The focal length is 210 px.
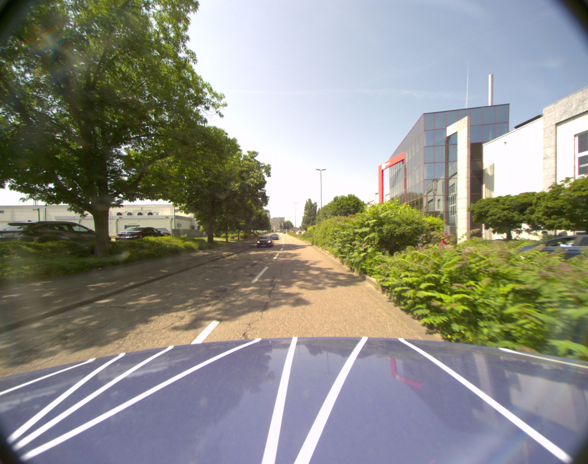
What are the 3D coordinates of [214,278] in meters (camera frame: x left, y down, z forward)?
(3.17, 1.73, 8.12)

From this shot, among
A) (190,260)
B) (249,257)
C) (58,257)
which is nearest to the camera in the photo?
(58,257)

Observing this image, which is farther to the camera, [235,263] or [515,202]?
[515,202]

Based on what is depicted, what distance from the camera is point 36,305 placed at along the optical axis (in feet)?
16.1

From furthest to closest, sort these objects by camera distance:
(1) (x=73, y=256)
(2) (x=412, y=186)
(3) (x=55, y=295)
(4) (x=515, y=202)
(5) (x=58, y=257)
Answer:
(2) (x=412, y=186)
(4) (x=515, y=202)
(1) (x=73, y=256)
(5) (x=58, y=257)
(3) (x=55, y=295)

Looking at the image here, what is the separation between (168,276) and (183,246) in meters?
8.64

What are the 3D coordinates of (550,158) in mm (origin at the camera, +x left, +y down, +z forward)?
(-24521, -7255, 19820)

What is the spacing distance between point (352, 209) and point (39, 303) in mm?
54859

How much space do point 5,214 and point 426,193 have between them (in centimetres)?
7947

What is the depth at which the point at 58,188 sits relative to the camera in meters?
8.45

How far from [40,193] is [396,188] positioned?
4598 cm

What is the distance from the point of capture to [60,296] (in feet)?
18.0

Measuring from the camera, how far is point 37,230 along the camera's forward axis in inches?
381

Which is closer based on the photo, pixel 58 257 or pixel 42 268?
pixel 42 268

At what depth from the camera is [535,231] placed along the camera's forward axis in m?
17.9

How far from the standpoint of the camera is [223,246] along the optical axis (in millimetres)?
23230

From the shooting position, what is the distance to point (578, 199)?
1235 cm

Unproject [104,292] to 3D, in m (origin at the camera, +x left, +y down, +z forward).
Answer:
(5.49, 1.68, 5.95)

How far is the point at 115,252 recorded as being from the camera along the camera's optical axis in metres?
11.2

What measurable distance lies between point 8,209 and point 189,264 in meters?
63.0

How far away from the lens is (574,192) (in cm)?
1248

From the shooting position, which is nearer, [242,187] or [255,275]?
[255,275]

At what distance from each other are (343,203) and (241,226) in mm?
32025
